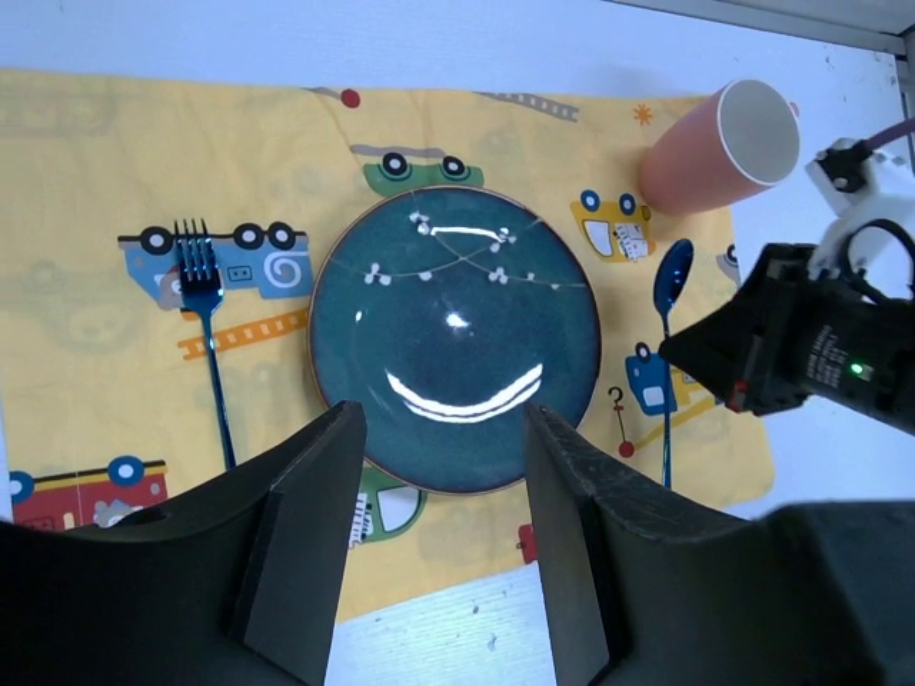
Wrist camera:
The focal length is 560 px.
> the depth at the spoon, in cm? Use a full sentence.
The z-distance from the camera to the spoon is 39.4 centimetres.
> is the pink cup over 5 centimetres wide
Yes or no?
yes
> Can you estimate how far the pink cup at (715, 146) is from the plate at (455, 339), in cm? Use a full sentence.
In the real scene, the plate and the pink cup are separated by 22.9 centimetres, point to point.
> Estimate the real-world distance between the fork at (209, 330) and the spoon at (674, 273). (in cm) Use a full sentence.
Going straight from the fork to the spoon covers 31.5 centimetres.
